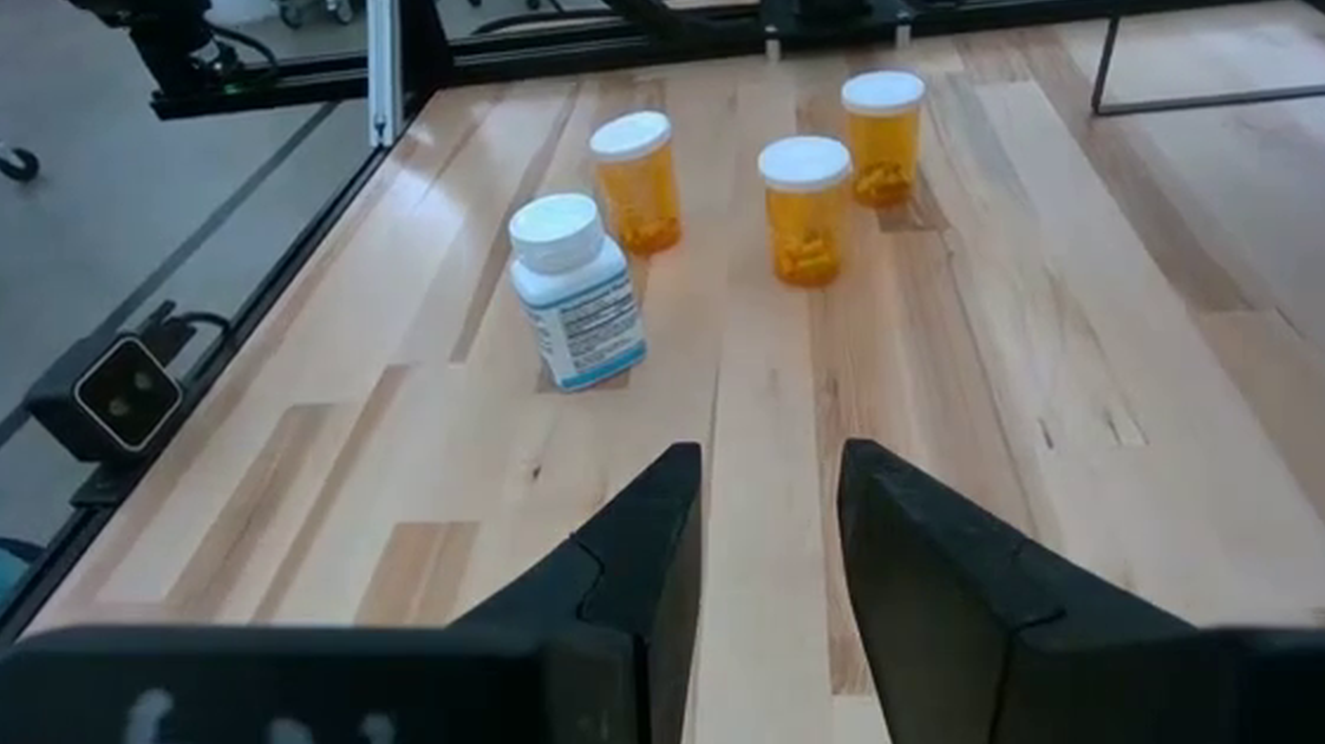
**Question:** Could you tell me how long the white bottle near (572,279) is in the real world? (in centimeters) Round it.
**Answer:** It measures roughly 9 centimeters.

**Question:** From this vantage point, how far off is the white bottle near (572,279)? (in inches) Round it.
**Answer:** Its depth is about 13 inches.

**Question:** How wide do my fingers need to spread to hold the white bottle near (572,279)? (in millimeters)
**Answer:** 49 millimeters, roughly.

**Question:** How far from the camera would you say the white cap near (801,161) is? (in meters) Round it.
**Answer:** Around 0.37 meters.

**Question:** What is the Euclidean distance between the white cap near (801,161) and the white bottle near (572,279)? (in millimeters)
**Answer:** ~128 millimeters

